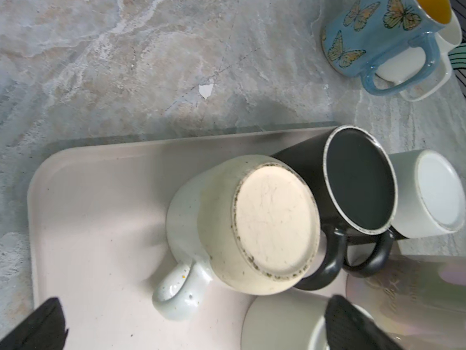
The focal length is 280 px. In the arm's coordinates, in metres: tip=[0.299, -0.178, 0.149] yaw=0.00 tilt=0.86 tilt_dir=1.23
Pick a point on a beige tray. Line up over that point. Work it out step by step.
Beige tray: at (101, 191)
Spot straight below the gripper: (124, 279)
Gap right in the image ≈ -0.023 m
Gap up in the image ≈ 0.062 m
Image right, in the arm's axes = (cos(yaw), sin(yaw)) = (cos(0.00), sin(0.00)) = (1.000, 0.000)
Image up, in the arm's axes = (-sin(yaw), cos(yaw)) = (0.000, 1.000)
Move = gap right × image right + gap up × image up = -0.023 × (1.000, 0.000) + 0.062 × (0.000, 1.000) = (-0.023, 0.062) m
New position = tip + move = (0.299, -0.178) + (-0.023, 0.062) = (0.276, -0.116) m
Distance to move = √((-0.023)² + 0.062²) = 0.066 m
Lined up already (within 0.02 m)? 0.066 ≥ 0.02, so no
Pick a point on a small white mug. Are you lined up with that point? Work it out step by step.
Small white mug: at (431, 200)
Spot straight below the gripper: (124, 279)
Gap right in the image ≈ 0.229 m
Gap up in the image ≈ 0.056 m
Image right, in the arm's axes = (cos(yaw), sin(yaw)) = (cos(0.00), sin(0.00)) = (1.000, 0.000)
Image up, in the arm's axes = (-sin(yaw), cos(yaw)) = (0.000, 1.000)
Move = gap right × image right + gap up × image up = 0.229 × (1.000, 0.000) + 0.056 × (0.000, 1.000) = (0.229, 0.056) m
New position = tip + move = (0.299, -0.178) + (0.229, 0.056) = (0.528, -0.122) m
Distance to move = √(0.229² + 0.056²) = 0.236 m
Lined up (within 0.02 m)? 0.236 ≥ 0.02, so no
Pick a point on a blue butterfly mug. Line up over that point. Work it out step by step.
Blue butterfly mug: at (392, 20)
Spot straight below the gripper: (124, 279)
Gap right in the image ≈ 0.263 m
Gap up in the image ≈ 0.248 m
Image right, in the arm's axes = (cos(yaw), sin(yaw)) = (cos(0.00), sin(0.00)) = (1.000, 0.000)
Image up, in the arm's axes = (-sin(yaw), cos(yaw)) = (0.000, 1.000)
Move = gap right × image right + gap up × image up = 0.263 × (1.000, 0.000) + 0.248 × (0.000, 1.000) = (0.263, 0.248) m
New position = tip + move = (0.299, -0.178) + (0.263, 0.248) = (0.562, 0.070) m
Distance to move = √(0.263² + 0.248²) = 0.361 m
Lined up already (within 0.02 m)? 0.361 ≥ 0.02, so no
